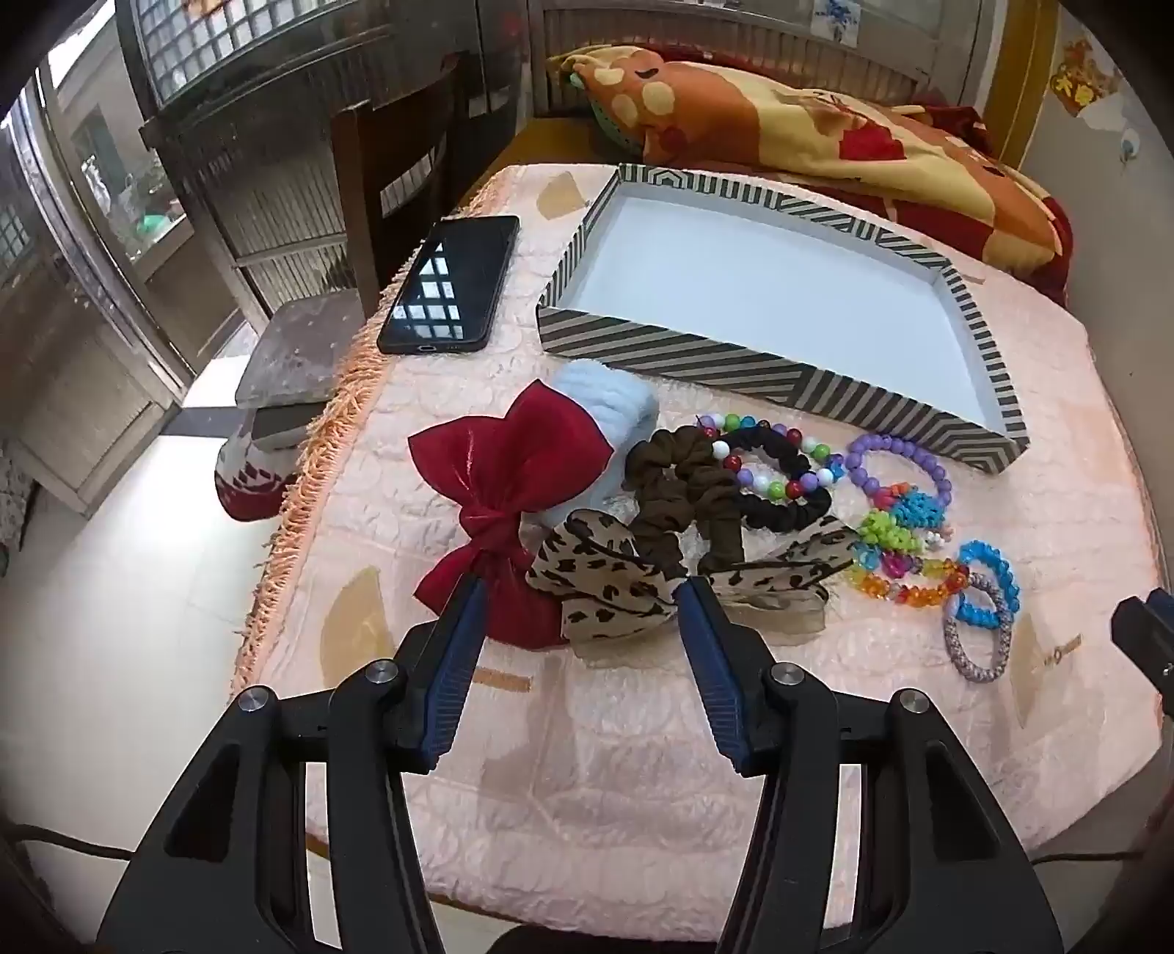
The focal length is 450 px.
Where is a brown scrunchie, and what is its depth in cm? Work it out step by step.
Location: (698, 488)
Opposite edges: (640, 507), (738, 493)
Size in pixels = √((738 - 640)² + (507 - 493)²) = 99 px
Real size ≈ 4.4 cm
Distance = focal length × real size / size in pixels = 450 × 4.4 / 99 = 20.0 cm
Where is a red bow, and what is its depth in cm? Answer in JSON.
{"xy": [532, 459], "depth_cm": 17.7}
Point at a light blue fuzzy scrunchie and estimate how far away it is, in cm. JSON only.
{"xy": [625, 409], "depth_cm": 19.1}
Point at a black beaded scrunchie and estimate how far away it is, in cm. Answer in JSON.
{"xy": [797, 514], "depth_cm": 20.0}
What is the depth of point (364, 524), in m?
0.21
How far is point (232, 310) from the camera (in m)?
1.49
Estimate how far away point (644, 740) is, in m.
0.16
